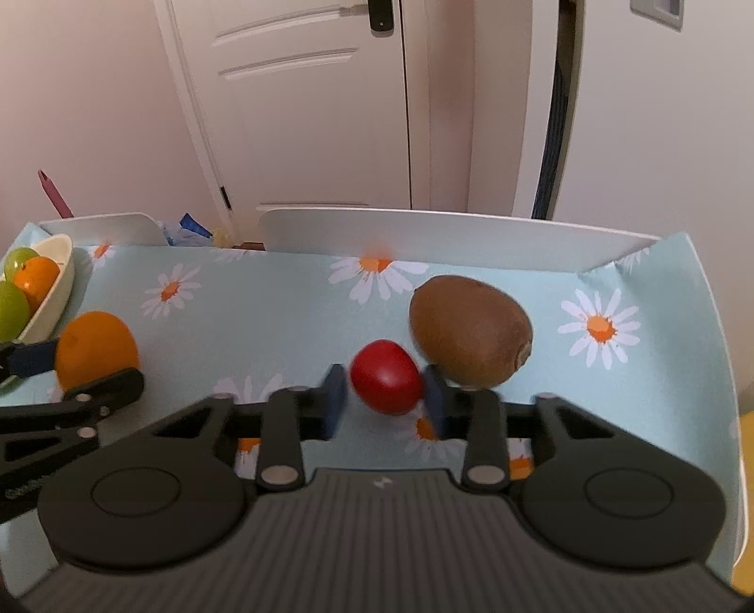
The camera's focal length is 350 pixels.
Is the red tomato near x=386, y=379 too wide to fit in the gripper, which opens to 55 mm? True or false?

False.

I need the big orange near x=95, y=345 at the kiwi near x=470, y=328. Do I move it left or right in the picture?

right

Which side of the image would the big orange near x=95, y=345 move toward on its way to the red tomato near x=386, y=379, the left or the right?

right

